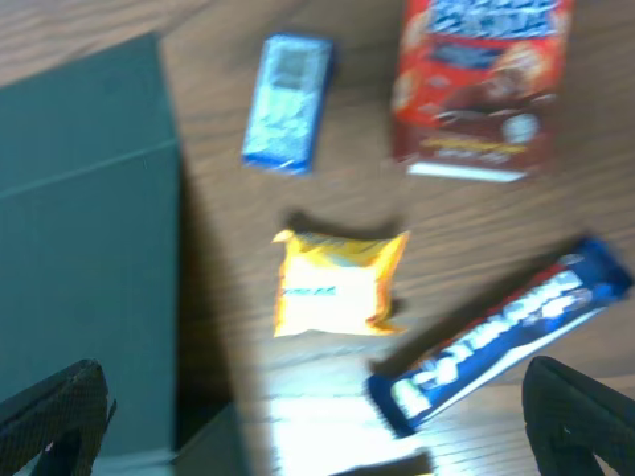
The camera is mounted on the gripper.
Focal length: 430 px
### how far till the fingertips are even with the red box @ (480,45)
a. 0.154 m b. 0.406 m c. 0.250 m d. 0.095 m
a

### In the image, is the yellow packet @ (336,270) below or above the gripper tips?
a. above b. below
a

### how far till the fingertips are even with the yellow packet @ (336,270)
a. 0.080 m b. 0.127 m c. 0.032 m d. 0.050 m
b

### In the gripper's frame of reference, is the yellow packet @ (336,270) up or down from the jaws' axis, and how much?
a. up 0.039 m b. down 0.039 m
b

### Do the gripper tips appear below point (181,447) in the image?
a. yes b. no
b

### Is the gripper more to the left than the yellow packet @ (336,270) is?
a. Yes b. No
a

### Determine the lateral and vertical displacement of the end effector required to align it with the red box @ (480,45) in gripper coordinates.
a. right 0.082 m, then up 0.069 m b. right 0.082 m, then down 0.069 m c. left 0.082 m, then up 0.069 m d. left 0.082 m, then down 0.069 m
a

